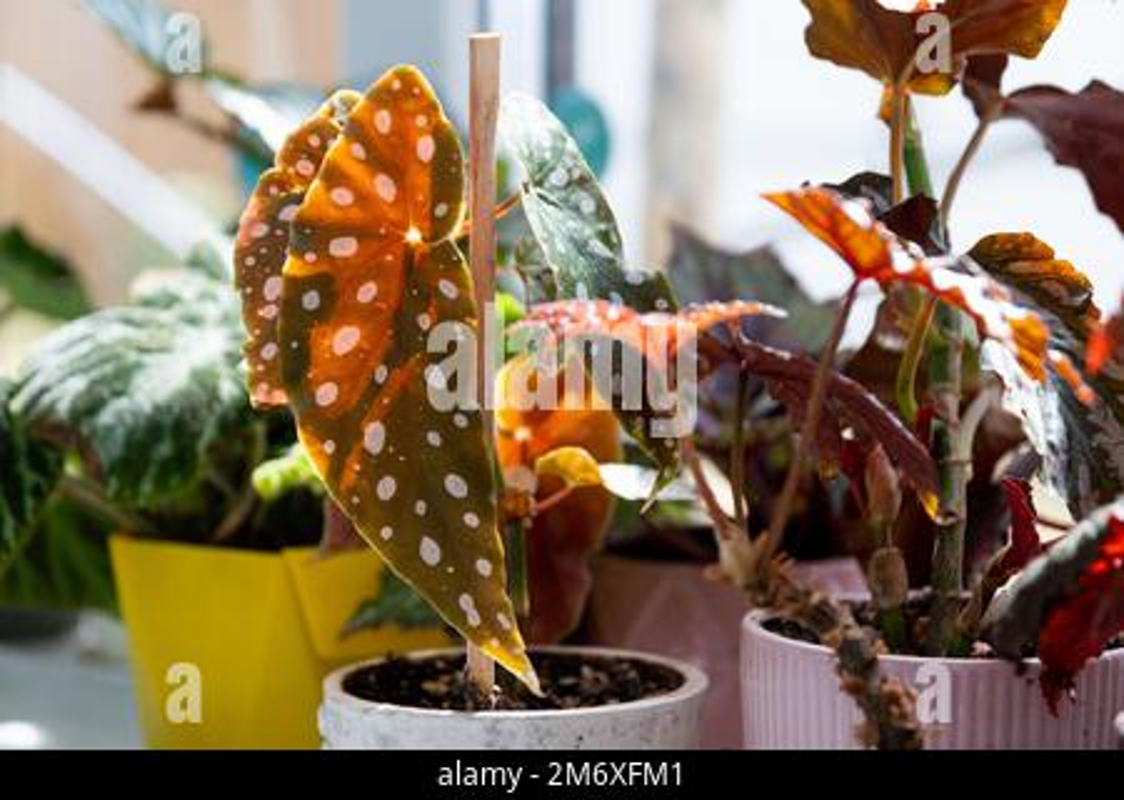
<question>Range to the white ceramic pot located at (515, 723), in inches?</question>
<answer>33.6</answer>
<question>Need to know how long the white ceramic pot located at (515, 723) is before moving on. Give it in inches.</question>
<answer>4.8</answer>
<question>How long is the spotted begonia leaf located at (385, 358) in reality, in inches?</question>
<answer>7.0</answer>
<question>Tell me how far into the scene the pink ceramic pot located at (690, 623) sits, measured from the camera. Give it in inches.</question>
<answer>41.8</answer>
